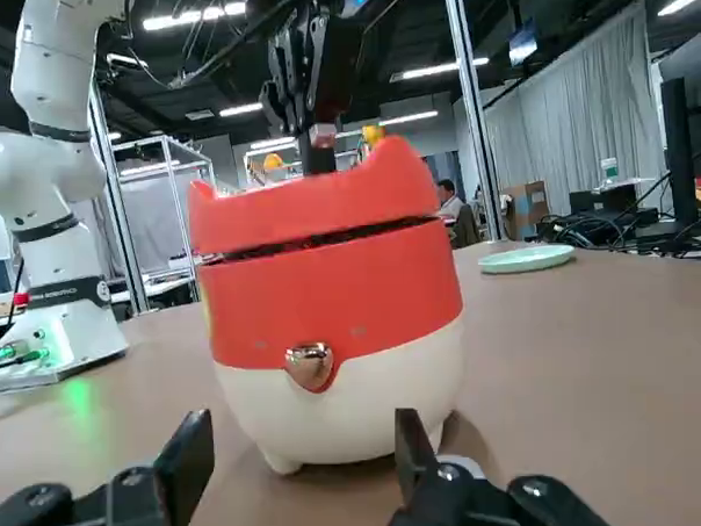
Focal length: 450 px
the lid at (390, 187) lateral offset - 4.0cm to the right.
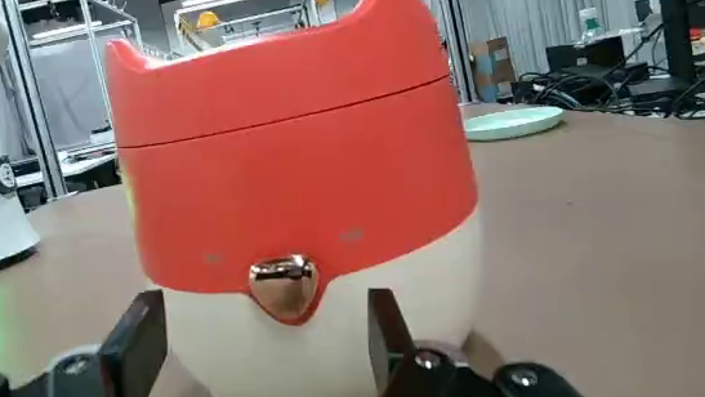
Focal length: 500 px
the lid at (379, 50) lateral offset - 4.0cm to the right.
